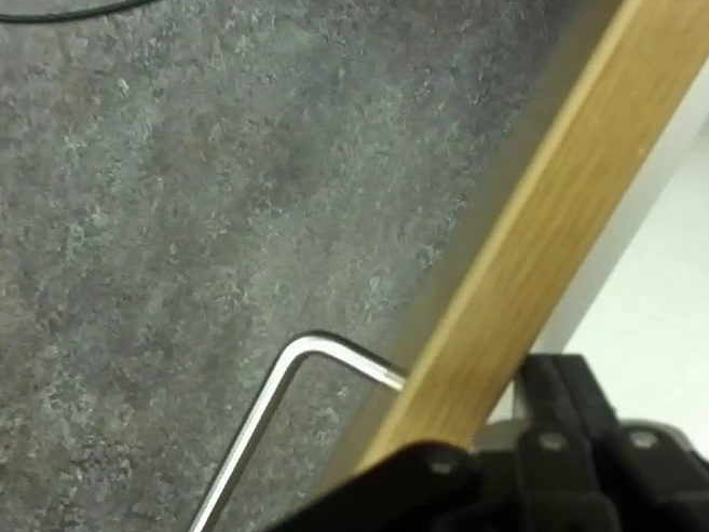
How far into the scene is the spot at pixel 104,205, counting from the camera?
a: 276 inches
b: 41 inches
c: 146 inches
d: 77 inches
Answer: b
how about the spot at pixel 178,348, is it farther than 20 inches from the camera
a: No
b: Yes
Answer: b
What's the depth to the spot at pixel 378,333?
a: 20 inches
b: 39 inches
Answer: b
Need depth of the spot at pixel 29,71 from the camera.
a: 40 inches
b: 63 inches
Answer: a
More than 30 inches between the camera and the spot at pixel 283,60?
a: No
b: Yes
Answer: b
